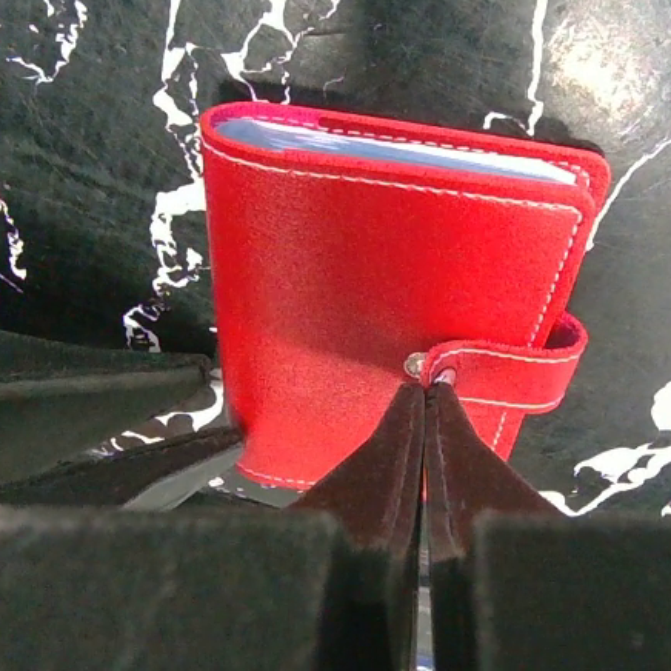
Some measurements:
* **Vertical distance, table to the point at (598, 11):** 0 millimetres
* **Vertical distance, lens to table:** 120 millimetres
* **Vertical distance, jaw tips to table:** 23 millimetres
